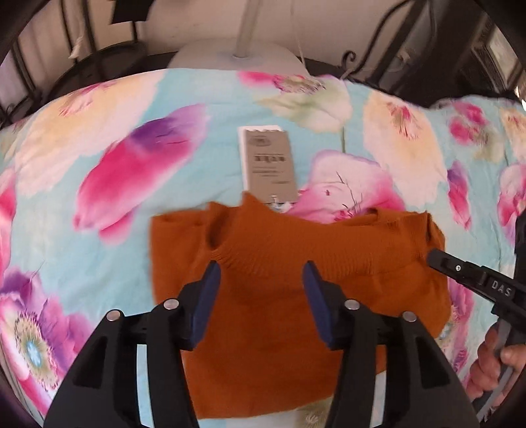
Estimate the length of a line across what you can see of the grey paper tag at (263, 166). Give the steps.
True span ≈ 5.2 cm
Endpoints: (241, 169), (293, 164)
Apparent span = √((293 − 241)² + (169 − 164)²) = 52 px
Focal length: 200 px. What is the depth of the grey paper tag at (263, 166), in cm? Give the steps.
Distance from the camera = focal length × true span / apparent span = 200 × 5.2 / 52 = 20.0 cm
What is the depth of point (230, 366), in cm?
12.1
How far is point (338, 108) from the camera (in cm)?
22.5
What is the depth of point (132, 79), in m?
0.18
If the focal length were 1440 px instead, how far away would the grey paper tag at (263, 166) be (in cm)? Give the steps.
Distance from the camera = focal length × true span / apparent span = 1440 × 5.2 / 52 = 144.0 cm
